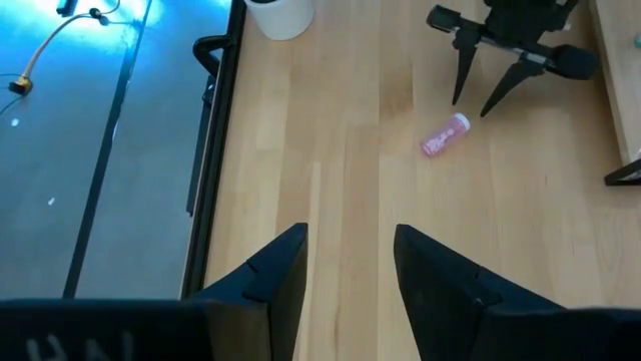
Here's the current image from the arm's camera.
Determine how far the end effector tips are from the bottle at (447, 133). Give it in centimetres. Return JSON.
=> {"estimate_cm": 36.1}
